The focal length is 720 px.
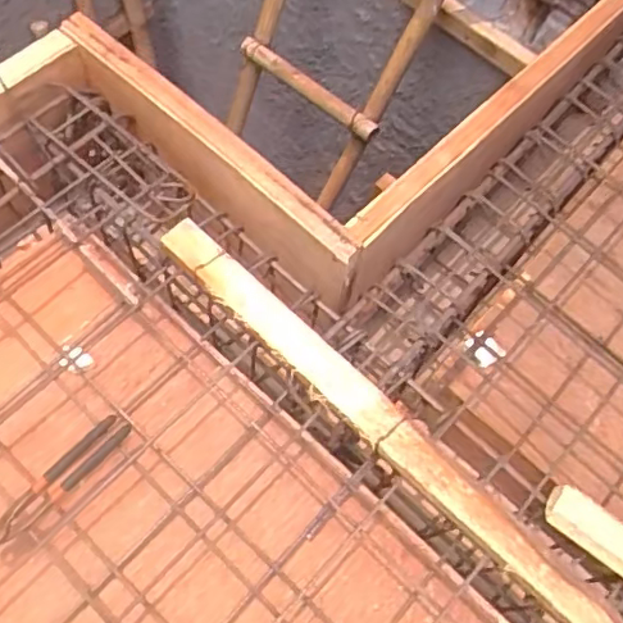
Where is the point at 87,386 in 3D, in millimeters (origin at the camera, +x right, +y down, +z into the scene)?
(-326, 109, 1060)

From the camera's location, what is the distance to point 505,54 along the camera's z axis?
6.237ft

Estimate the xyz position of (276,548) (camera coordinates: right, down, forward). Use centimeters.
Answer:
(-4.8, 32.2, 99.4)

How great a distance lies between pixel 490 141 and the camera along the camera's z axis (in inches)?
48.84

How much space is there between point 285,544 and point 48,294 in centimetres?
51.8

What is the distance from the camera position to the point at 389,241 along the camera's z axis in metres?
1.117

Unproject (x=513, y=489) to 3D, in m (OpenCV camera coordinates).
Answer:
(0.282, 0.247, 1.011)

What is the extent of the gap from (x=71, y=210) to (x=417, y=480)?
2.369ft

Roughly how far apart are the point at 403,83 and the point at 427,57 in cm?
17.0

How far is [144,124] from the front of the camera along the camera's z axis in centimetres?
121.4

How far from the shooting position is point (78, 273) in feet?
3.714

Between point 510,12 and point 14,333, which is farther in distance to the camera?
point 510,12

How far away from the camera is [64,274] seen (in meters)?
1.126

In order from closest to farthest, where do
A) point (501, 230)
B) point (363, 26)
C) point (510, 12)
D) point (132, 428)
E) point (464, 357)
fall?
point (132, 428) → point (464, 357) → point (501, 230) → point (510, 12) → point (363, 26)

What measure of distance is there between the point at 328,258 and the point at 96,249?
0.372 meters

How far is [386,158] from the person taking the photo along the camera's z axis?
2538 mm

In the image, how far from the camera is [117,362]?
3.540ft

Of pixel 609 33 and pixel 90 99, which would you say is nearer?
pixel 90 99

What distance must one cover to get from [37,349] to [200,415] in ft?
0.855

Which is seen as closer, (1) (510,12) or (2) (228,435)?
(2) (228,435)

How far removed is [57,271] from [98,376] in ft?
0.624

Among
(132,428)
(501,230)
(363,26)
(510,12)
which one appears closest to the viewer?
(132,428)

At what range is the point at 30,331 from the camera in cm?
107.8
